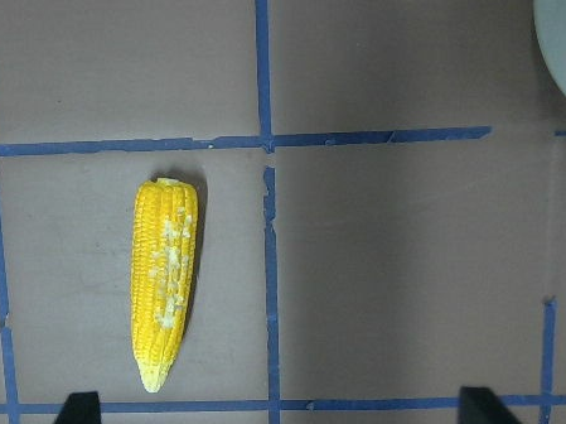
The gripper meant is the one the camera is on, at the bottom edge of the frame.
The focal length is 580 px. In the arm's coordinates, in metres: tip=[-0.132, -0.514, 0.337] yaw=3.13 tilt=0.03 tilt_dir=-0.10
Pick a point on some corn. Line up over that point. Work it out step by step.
Corn: pixel (165, 211)
Going straight down, the gripper lands at: (259, 217)
Gap right in the image ≈ -0.073 m
Gap up in the image ≈ 0.013 m
Image right, in the arm's axes = (cos(yaw), sin(yaw)) = (cos(3.13), sin(3.13)) = (-1.000, 0.012)
Image up, in the arm's axes = (-sin(yaw), cos(yaw)) = (-0.012, -1.000)
Move = gap right × image right + gap up × image up = -0.073 × (-1.000, 0.012) + 0.013 × (-0.012, -1.000) = (0.073, -0.014) m
Target = tip + move = (-0.132, -0.514) + (0.073, -0.014) = (-0.059, -0.528) m
Length of the move = √(0.073² + (-0.014)²) = 0.074 m
Lined up before moving (within 0.02 m)? 0.074 ≥ 0.02, so no
